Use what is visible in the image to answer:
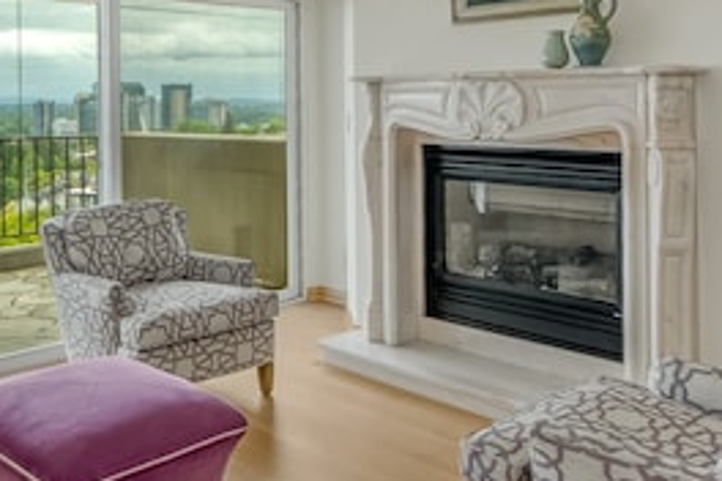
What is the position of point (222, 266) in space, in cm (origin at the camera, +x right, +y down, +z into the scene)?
(-66, 12, 387)

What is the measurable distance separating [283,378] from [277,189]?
157 centimetres

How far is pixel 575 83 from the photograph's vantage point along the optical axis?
365 cm

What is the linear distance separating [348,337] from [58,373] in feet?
7.44

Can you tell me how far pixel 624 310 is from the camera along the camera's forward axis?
12.3 feet

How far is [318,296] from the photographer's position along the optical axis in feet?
18.3

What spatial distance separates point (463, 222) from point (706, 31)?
1.40 meters

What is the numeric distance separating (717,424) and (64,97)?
3.09 meters

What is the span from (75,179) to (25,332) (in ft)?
2.73

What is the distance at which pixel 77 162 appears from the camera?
4.14m

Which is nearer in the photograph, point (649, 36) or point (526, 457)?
point (526, 457)

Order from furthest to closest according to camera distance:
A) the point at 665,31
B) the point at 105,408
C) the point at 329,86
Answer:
the point at 329,86
the point at 665,31
the point at 105,408

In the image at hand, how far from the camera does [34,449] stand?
1970 mm

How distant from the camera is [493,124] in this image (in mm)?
3846

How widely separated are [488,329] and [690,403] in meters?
1.70

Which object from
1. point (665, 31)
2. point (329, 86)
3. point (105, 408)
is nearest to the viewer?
point (105, 408)

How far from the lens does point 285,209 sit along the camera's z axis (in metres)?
5.38

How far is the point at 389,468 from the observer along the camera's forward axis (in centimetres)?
322

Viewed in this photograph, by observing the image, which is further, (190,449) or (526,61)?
(526,61)

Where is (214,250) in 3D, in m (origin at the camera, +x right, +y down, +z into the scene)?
(-0.91, 0.06, 5.05)

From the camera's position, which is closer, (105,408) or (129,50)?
(105,408)

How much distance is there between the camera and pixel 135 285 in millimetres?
3702

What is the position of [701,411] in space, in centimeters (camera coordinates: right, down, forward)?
(88, 44, 261)
